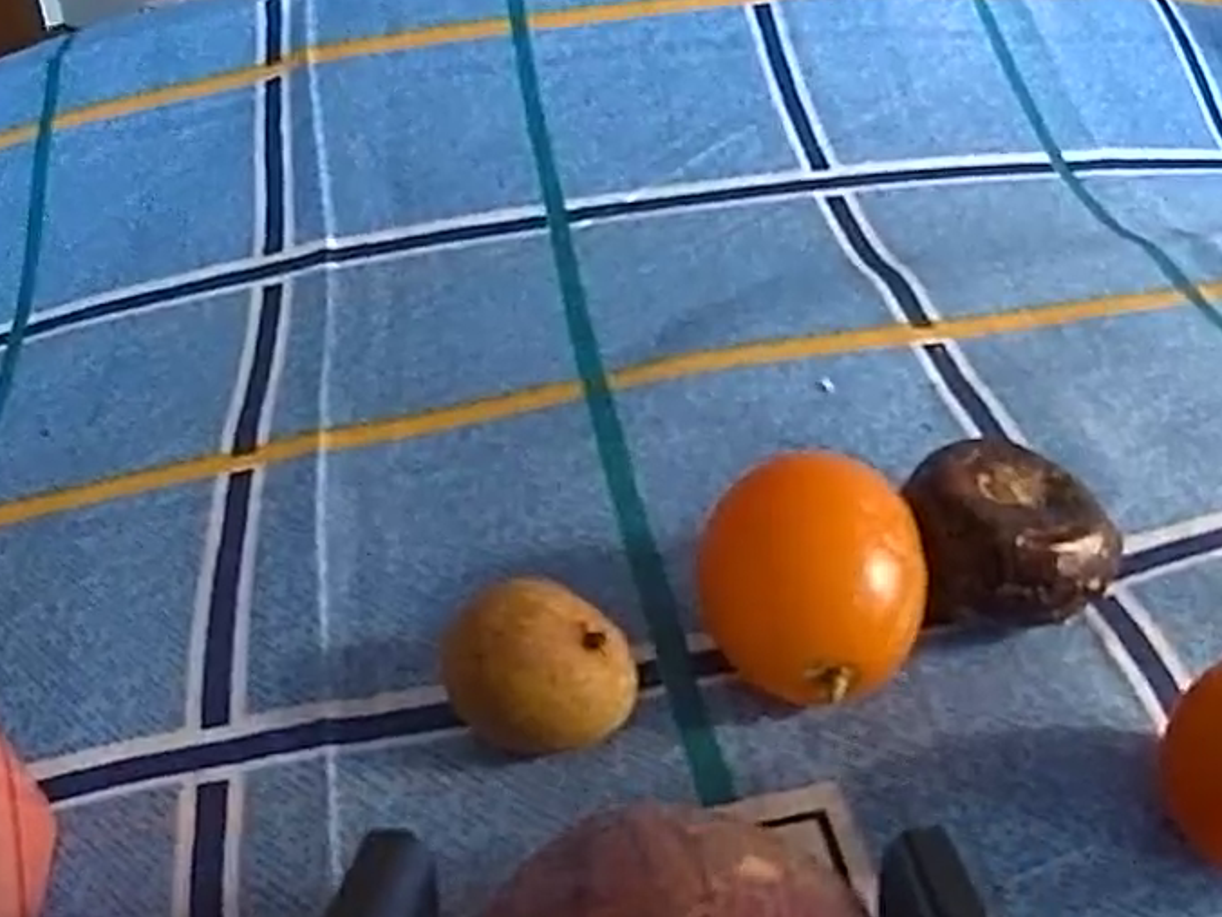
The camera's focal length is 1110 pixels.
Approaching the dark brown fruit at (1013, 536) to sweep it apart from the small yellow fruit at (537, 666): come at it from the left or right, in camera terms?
left
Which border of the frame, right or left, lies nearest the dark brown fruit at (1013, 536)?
right
